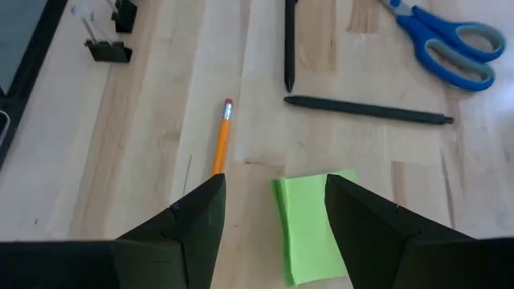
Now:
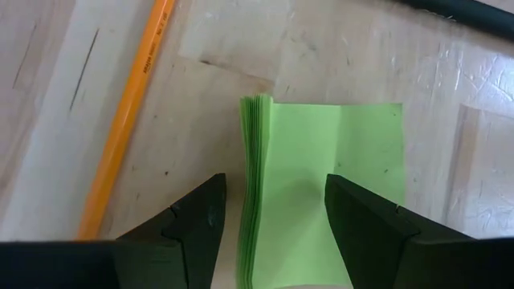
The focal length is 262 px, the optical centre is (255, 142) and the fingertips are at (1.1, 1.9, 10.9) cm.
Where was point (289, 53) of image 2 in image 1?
[290, 150]
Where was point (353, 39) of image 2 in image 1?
[323, 136]
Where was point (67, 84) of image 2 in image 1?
[179, 186]
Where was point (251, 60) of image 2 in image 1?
[272, 157]
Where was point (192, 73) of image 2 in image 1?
[241, 169]
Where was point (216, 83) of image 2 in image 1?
[254, 173]
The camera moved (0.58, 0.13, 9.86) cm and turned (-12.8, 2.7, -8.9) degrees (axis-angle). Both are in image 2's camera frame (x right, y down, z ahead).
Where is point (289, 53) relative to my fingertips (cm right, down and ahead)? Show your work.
In image 1: (290, 150)
Lens distortion: small
Corrected for the turn = (290, 150) rotated by (12.8, -2.7, 8.9) degrees = (281, 96)
Disparity in y = 96 - 53 = 43 px
Pixels from centre = 96 - 142 = -46 px
Depth = (focal length * move down - pixels from centre * move ahead) / disparity = (262 * 0.13 - (-46) * 9.86) / 43 = (34.06 - (-453.56)) / 43 = 487.62 / 43 = 11.3 cm
Right of the camera = (x - centre x) * depth / focal length = (289 - 255) * 11.3 / 262 = 1.5 cm
Down from the camera = (y - centre y) * depth / focal length = (53 - 142) * 11.3 / 262 = -3.8 cm
Offset = (right, down, depth) - fingertips = (1.5, -3.8, 11.3) - (1.1, 1.9, 10.9) = (0.4, -5.7, 0.4) cm
Between the fingers? no
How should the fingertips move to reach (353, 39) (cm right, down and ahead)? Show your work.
In image 1: (323, 136)
Lens distortion: small
Corrected for the turn = (323, 136) rotated by (12.8, -2.7, 8.9) degrees = (316, 87)
Disparity in y = 87 - 39 = 48 px
Pixels from centre = 87 - 142 = -55 px
Depth = (focal length * move down - pixels from centre * move ahead) / disparity = (262 * 0.13 - (-55) * 9.86) / 48 = (34.06 - (-542.3)) / 48 = 576.36 / 48 = 12.0 cm
Right of the camera = (x - centre x) * depth / focal length = (353 - 255) * 12.0 / 262 = 4.5 cm
Down from the camera = (y - centre y) * depth / focal length = (39 - 142) * 12.0 / 262 = -4.7 cm
Offset = (right, down, depth) - fingertips = (4.5, -4.7, 12.0) - (1.1, 1.9, 10.9) = (3.4, -6.6, 1.1) cm
Between the fingers? no
